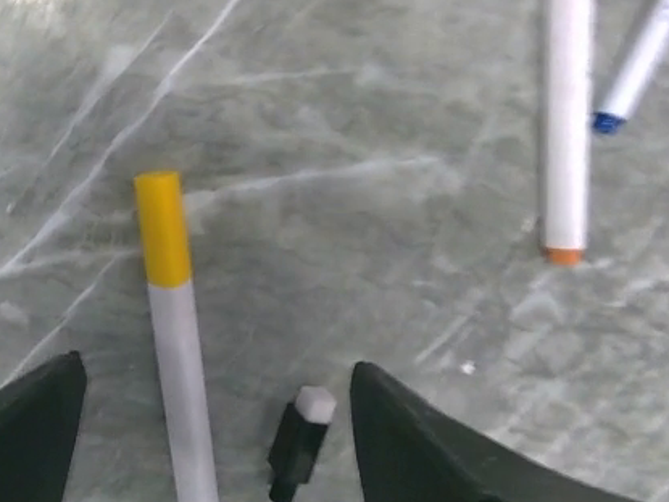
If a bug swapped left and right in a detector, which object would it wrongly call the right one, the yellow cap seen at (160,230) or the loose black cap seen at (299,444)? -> the yellow cap
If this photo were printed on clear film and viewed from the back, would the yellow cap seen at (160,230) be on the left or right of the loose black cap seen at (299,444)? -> right
